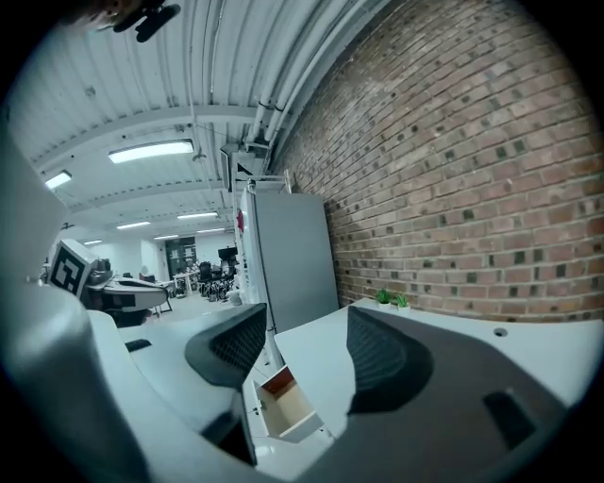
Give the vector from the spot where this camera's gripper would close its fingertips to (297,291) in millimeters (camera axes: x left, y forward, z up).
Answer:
(25, 735, -265)

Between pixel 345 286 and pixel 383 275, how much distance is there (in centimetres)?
34.3

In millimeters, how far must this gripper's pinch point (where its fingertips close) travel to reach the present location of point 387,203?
722

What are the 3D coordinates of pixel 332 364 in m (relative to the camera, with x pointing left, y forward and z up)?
(-0.097, 0.370, -0.410)

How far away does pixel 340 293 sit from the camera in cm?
105.6

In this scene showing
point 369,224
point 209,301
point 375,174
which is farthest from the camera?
point 209,301

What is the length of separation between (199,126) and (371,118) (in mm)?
2048

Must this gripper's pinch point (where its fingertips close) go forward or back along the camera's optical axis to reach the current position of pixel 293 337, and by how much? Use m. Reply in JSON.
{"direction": "forward", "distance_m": 0.454}

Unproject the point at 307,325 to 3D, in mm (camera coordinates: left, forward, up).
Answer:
(-21, 643, -432)

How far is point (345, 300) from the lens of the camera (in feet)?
3.288

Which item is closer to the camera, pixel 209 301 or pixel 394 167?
pixel 394 167

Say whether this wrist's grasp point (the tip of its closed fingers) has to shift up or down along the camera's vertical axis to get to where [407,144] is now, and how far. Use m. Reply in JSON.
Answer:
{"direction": "up", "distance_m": 0.477}

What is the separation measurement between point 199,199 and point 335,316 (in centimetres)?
403.9

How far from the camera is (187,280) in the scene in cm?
373.1

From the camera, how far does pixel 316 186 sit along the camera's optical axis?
1163 mm

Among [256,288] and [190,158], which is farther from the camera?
[190,158]

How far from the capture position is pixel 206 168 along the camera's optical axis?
87.29 inches

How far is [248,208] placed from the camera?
0.754 m

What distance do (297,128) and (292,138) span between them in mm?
155

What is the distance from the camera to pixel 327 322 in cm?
64.8

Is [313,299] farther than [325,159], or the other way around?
[325,159]

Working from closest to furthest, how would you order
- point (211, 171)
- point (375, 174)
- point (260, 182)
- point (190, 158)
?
1. point (375, 174)
2. point (260, 182)
3. point (190, 158)
4. point (211, 171)

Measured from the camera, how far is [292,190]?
1594mm

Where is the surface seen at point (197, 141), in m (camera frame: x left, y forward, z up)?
(1.468, 1.478, 1.358)

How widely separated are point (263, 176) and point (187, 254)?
12.747ft

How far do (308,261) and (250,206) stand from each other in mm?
485

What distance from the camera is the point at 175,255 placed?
3.353 m
